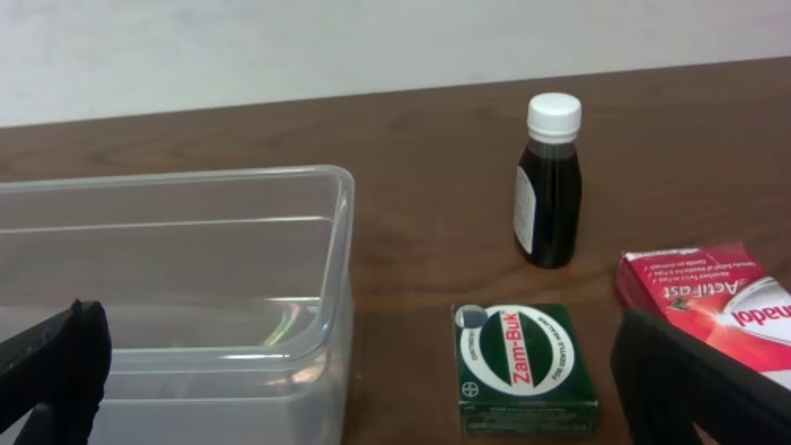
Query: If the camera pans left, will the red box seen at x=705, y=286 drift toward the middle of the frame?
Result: No
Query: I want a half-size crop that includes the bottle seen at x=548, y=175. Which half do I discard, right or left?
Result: Left
